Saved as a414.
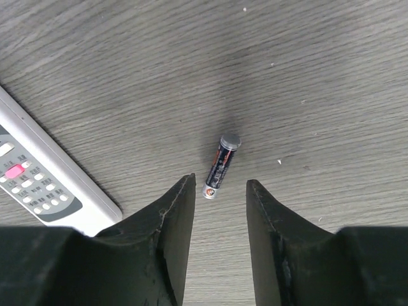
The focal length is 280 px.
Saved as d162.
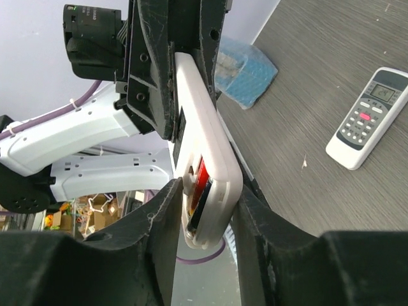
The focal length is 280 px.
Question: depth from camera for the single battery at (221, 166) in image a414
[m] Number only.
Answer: 0.153

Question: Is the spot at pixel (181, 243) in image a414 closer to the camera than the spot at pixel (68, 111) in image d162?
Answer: Yes.

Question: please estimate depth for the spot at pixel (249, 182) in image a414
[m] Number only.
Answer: 0.140

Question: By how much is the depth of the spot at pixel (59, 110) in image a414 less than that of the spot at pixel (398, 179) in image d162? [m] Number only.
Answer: 0.150

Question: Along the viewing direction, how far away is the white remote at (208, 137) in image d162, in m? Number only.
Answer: 0.124

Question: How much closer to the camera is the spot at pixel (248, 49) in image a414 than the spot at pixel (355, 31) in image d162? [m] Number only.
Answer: 0.281

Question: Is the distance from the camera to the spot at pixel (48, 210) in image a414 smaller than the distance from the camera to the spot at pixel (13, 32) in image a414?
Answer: No.

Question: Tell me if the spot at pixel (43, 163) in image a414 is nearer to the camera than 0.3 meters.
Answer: Yes.

